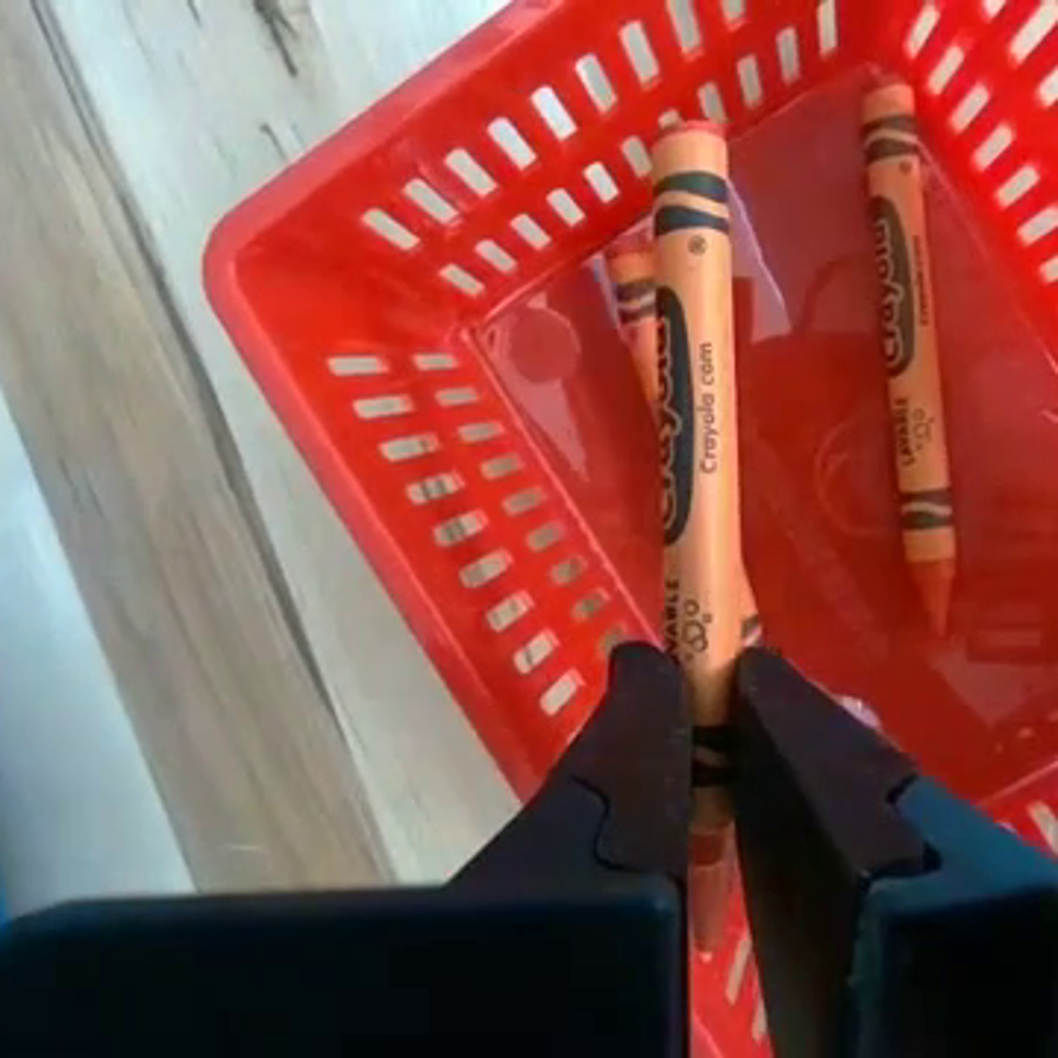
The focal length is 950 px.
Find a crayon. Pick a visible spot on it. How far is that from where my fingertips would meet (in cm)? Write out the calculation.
Where the fingertips would meet: at (729, 690), depth: about 10.9 cm
Crayon: at (894, 151), depth: about 15.3 cm
Forward = object depth - fingertip depth = 15.3 - 10.9 = 4.4 cm
Right of the fingertips: about 3.1 cm
Down from the fingertips: about -7.9 cm
Total distance = sqrt(forward^2 + right^2 + down^2) = sqrt(4.4^2 + 3.1^2 + (-7.9)^2) = 9.6 cm
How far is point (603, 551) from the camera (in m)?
0.17
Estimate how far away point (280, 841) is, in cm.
19.1
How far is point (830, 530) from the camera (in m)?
0.17
